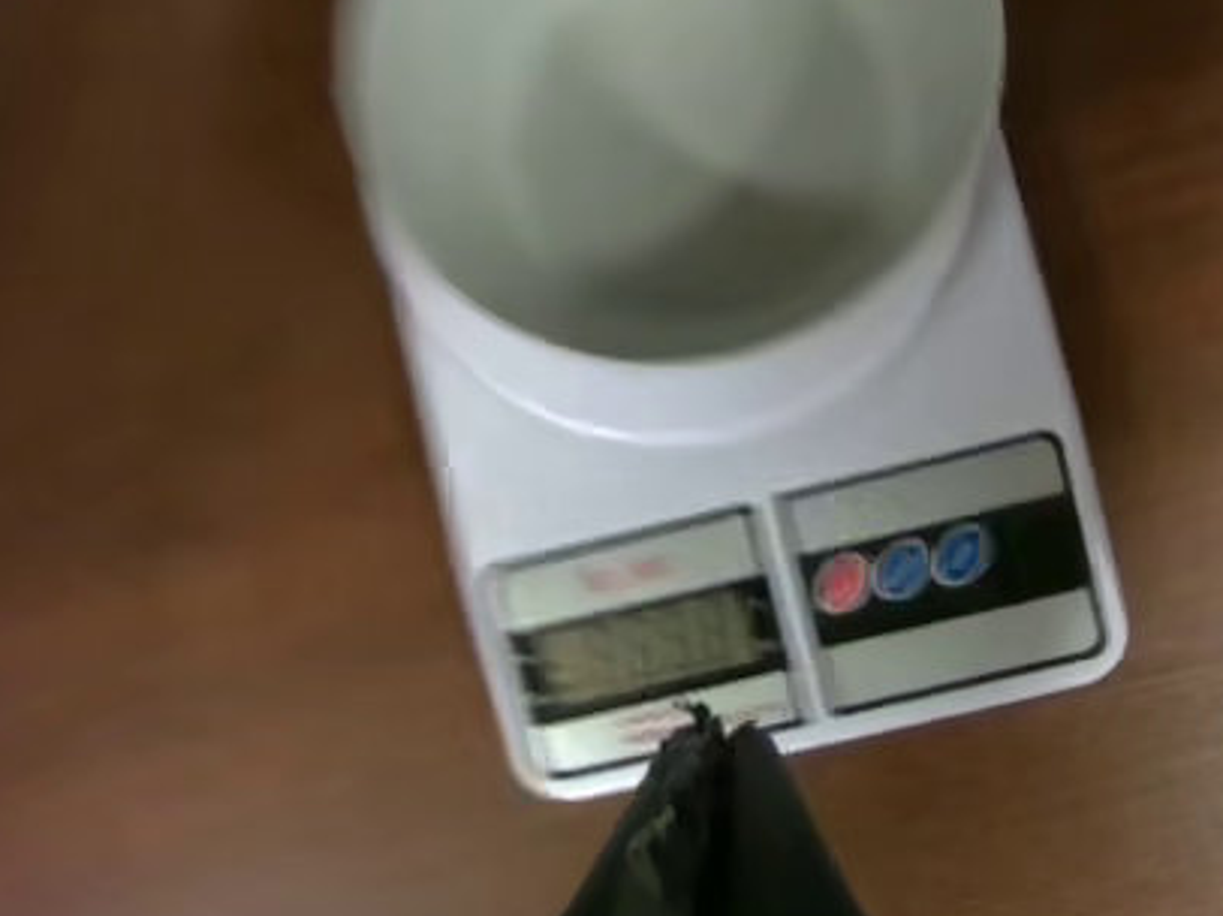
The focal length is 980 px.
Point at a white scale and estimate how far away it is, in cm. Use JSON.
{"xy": [781, 537], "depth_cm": 23.5}
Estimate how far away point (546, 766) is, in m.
0.242
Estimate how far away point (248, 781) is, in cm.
26.6
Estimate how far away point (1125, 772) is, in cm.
24.4
